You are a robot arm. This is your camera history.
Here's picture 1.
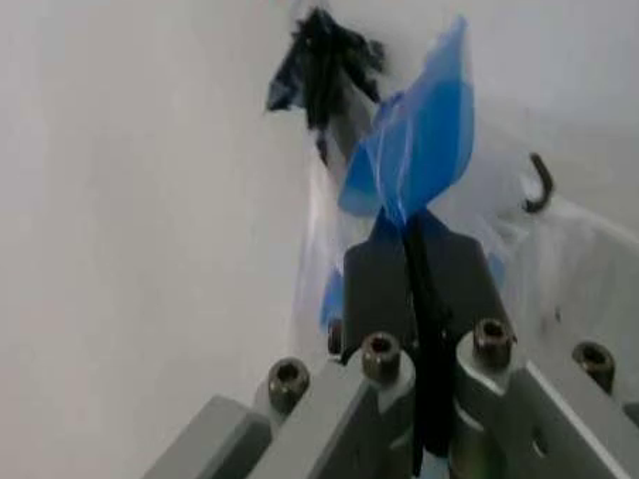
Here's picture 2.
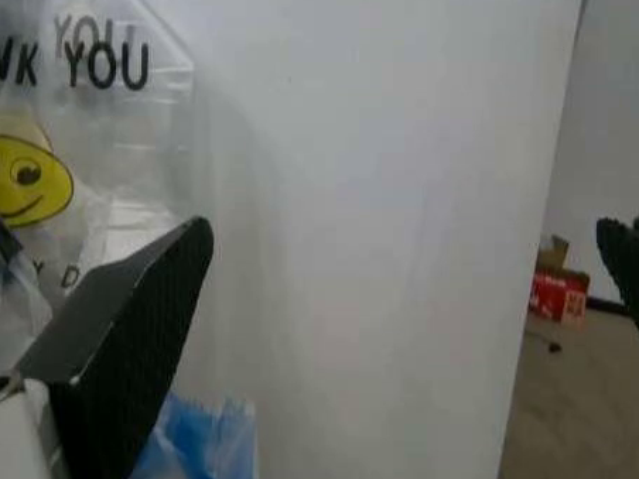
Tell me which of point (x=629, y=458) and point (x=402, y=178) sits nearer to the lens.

That's point (x=402, y=178).

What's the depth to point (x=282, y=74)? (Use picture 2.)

It's roughly 44 cm from the lens.

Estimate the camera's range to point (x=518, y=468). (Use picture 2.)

Roughly 106 cm from the viewpoint.

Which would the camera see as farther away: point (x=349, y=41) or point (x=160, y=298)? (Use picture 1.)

Point (x=160, y=298) is more distant.

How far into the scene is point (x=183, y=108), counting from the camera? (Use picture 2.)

Depth: 43 cm.

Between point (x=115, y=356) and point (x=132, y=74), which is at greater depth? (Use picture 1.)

Point (x=115, y=356) is further.

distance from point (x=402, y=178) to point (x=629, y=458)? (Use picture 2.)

About 116 cm, straight-line.

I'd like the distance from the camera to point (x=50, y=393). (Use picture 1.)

It's 63 cm away.

